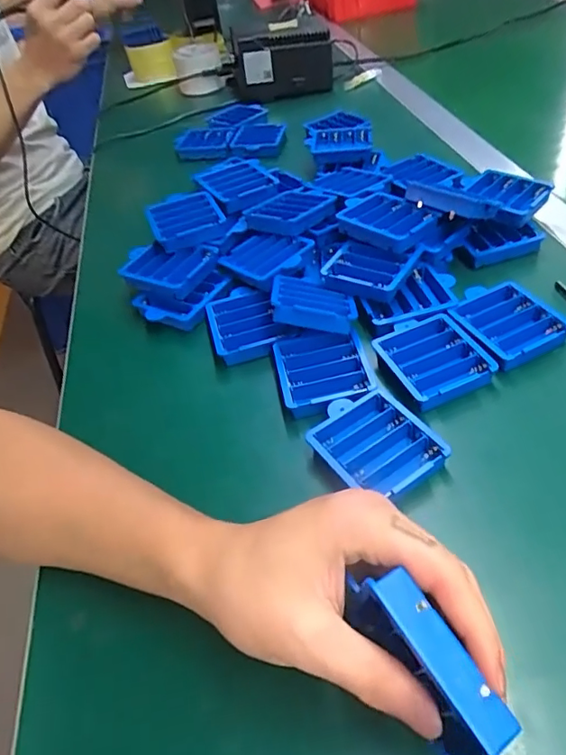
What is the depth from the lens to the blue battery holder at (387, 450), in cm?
33.2
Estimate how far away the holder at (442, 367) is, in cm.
37.8
